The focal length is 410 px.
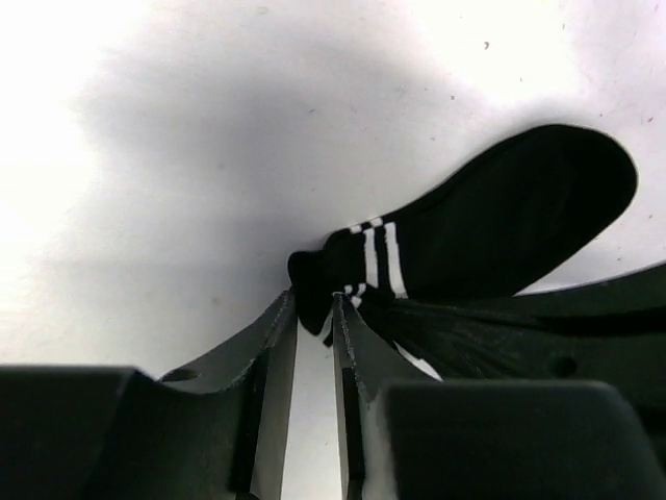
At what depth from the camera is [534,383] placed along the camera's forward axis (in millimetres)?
34

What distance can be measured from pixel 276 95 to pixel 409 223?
75 millimetres

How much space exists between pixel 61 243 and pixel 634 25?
0.247 m

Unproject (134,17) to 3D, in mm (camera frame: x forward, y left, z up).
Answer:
(110, 54, 64)

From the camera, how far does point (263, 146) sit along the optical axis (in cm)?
13.8

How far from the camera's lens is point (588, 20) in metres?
0.170

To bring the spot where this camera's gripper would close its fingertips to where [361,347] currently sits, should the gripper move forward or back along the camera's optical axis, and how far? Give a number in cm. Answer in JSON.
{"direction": "back", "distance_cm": 5.3}

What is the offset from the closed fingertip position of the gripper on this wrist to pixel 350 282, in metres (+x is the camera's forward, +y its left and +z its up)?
(0.019, -0.014, 0.005)

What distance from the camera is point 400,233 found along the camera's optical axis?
0.172 meters

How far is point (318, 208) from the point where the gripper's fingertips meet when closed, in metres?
0.035

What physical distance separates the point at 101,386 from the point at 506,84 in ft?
0.589

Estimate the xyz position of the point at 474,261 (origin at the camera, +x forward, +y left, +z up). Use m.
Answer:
(0.191, -0.067, -0.004)

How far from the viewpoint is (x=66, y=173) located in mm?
118

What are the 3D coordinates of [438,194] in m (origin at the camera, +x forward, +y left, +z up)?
(0.173, -0.046, 0.025)

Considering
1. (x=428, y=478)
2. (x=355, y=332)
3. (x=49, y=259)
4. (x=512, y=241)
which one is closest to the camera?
(x=428, y=478)

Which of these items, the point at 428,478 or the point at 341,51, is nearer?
the point at 428,478

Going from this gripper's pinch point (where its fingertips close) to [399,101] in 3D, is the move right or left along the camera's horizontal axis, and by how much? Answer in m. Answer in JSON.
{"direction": "right", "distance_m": 0.031}

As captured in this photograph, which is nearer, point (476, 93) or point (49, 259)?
point (49, 259)

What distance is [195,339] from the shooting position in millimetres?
157

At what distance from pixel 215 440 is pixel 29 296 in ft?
0.342

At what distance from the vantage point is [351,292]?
0.170m

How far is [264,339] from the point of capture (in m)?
0.101

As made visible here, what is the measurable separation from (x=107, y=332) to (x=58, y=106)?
0.247 ft

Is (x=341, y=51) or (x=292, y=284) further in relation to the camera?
(x=292, y=284)

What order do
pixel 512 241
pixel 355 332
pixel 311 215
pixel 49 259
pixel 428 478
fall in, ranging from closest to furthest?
pixel 428 478, pixel 355 332, pixel 49 259, pixel 311 215, pixel 512 241

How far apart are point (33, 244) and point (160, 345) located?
0.179 ft

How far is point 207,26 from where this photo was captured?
117 mm
